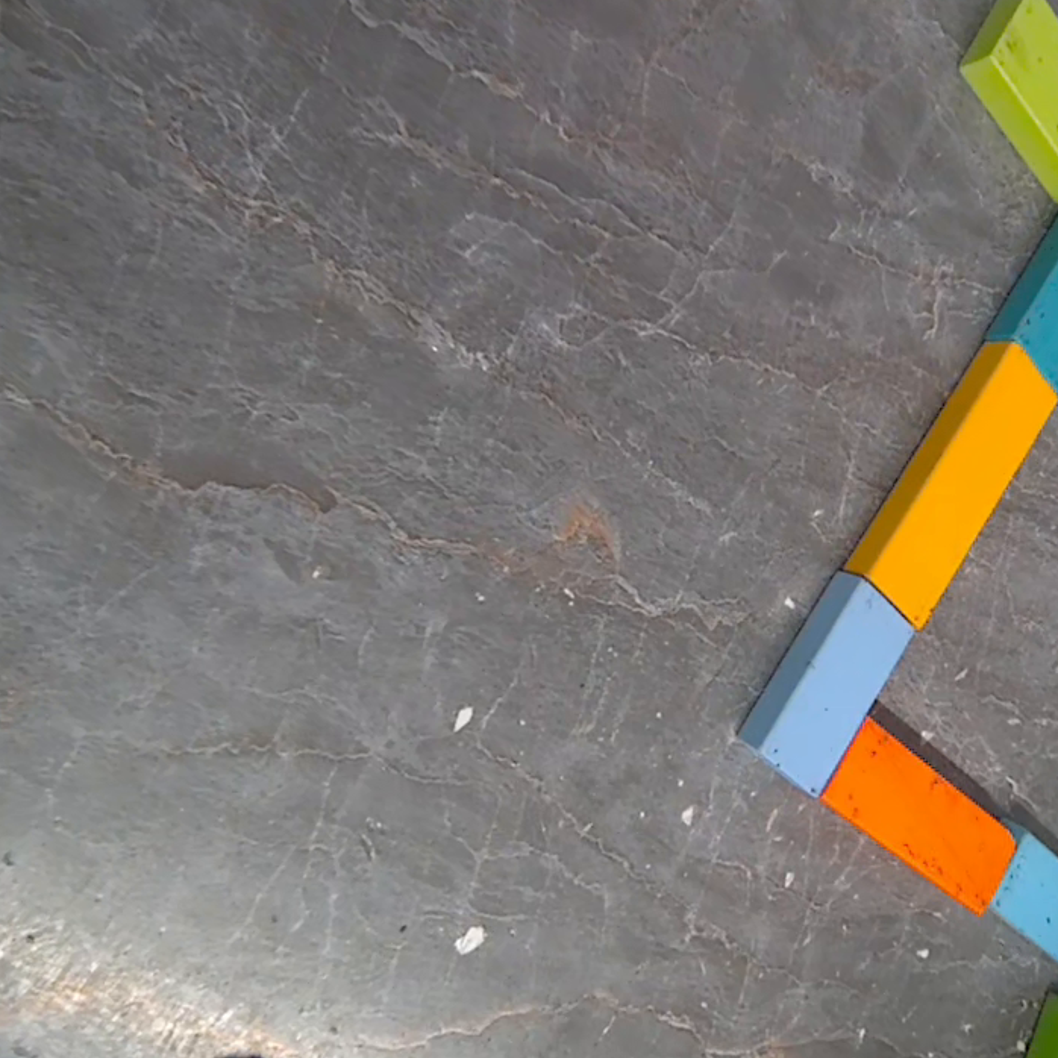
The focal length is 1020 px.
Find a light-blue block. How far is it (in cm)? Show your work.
Pixel: (849, 646)
Edge pixels: (777, 767), (881, 594)
Apparent size = sqrt((881 - 777)^2 + (767 - 594)^2) = 202 px
True size: about 6.0 cm
Distance from the camera = focal length * true size / apparent size = 1020 * 6.0 / 202 = 30.3 cm
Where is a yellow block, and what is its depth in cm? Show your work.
Pixel: (951, 488)
Edge pixels: (884, 596), (1029, 355)
Apparent size = sqrt((1029 - 884)^2 + (596 - 355)^2) = 281 px
True size: about 9.0 cm
Distance from the camera = focal length * true size / apparent size = 1020 * 9.0 / 281 = 32.7 cm
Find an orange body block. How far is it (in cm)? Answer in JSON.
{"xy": [920, 817], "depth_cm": 33.9}
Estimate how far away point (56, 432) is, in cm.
22.2
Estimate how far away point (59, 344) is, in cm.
22.1
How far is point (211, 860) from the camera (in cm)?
24.8
